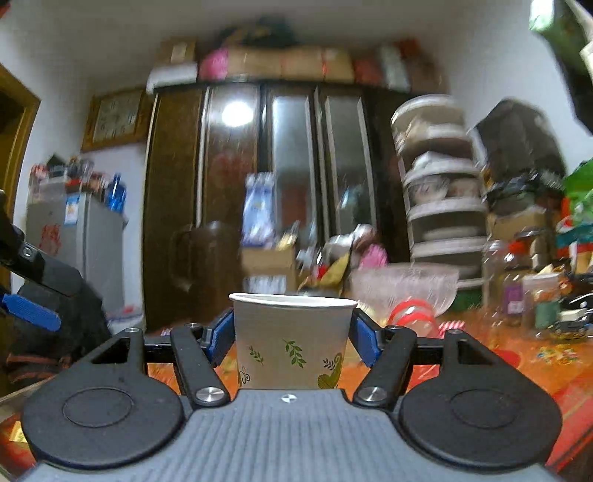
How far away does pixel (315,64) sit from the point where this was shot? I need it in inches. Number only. 59.7
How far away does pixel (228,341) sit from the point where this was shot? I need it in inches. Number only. 4.6
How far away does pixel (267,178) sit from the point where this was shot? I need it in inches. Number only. 53.3
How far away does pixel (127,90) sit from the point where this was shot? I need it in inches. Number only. 68.7
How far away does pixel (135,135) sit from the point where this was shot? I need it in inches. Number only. 68.0
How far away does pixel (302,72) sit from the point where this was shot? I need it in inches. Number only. 59.0
